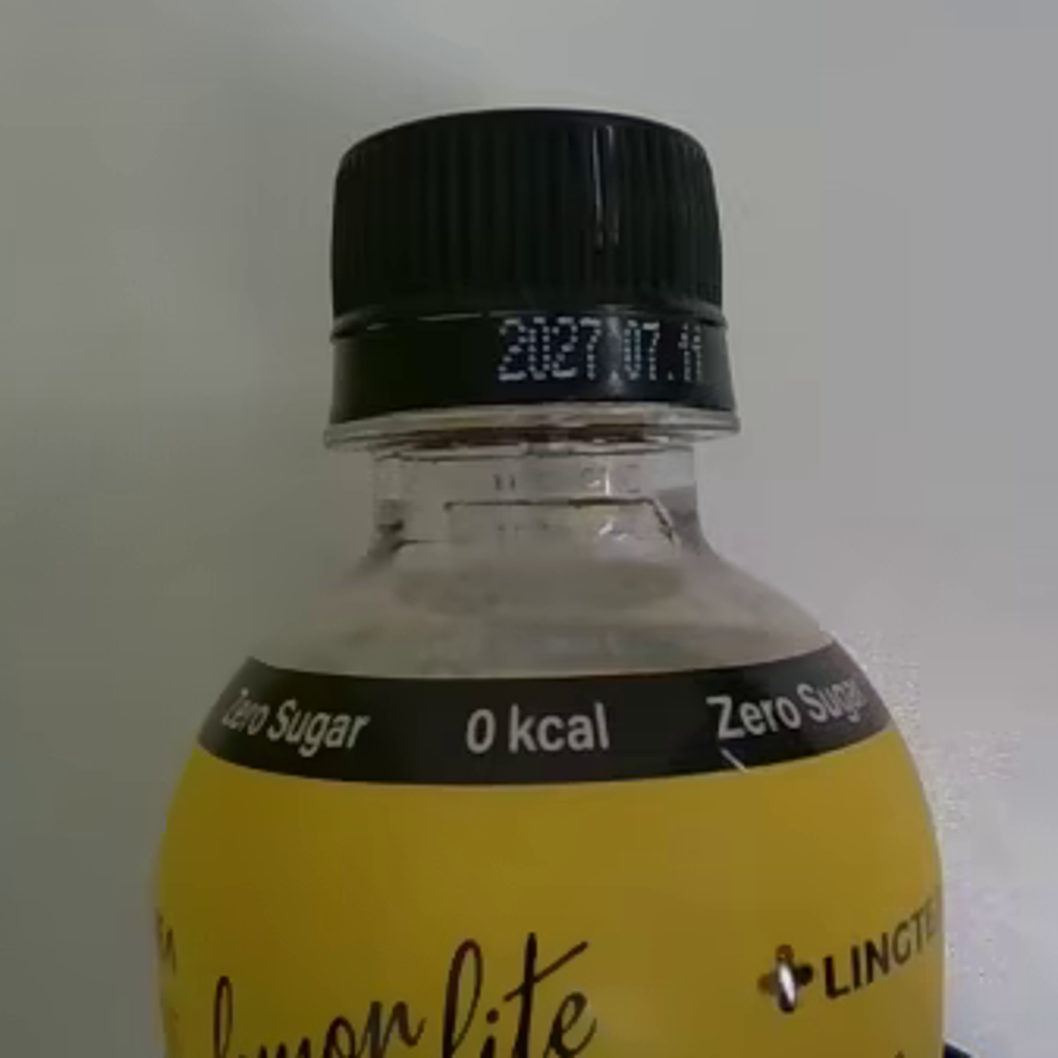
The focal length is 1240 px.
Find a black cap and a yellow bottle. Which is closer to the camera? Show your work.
Black cap: pixel (507, 259), depth ≈ 12.9 cm
Yellow bottle: pixel (554, 1003), depth ≈ 8.0 cm
Comparison: 8.0 < 12.9
Closer to the camera: yellow bottle
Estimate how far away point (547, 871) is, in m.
0.081
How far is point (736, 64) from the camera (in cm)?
13.8
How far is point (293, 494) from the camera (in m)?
0.140
